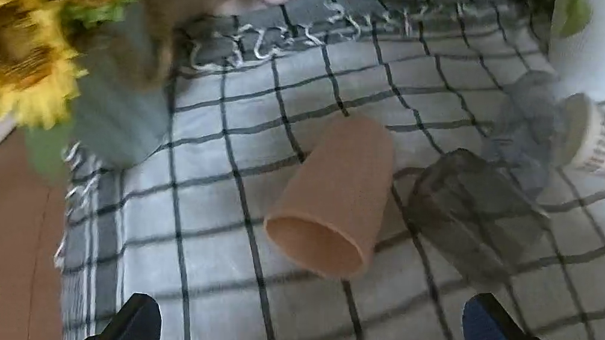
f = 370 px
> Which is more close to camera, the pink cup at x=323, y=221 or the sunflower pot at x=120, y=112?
The pink cup
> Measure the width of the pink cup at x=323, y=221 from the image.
About 6.5 cm
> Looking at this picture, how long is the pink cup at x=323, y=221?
About 11.9 cm
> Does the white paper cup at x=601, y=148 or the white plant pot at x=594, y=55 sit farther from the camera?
The white plant pot
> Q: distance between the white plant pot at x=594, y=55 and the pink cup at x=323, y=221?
About 37.0 cm
